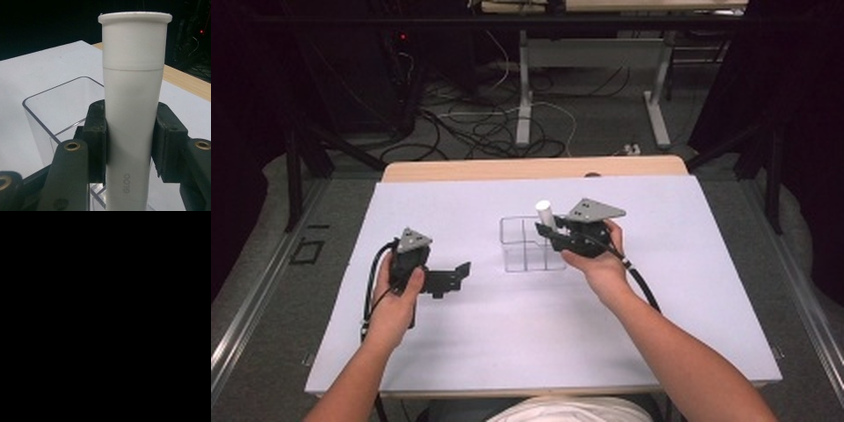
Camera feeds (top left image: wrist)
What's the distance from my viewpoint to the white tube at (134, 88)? approx. 7.4 cm
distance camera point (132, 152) approx. 8.3 cm
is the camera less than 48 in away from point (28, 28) yes
